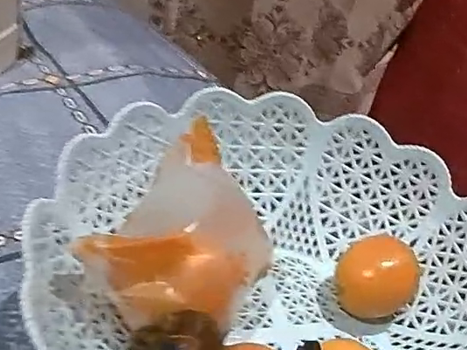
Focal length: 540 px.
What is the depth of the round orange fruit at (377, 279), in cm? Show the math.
Real size ≈ 3.8 cm
Endpoints: (377, 235), (377, 319)
Apparent size = 319 − 235 = 84 px
Distance = focal length × real size ÷ apparent size = 540 × 3.8 ÷ 84 = 24.4 cm
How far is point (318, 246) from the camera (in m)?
0.276
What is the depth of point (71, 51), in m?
0.373
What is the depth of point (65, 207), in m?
0.195
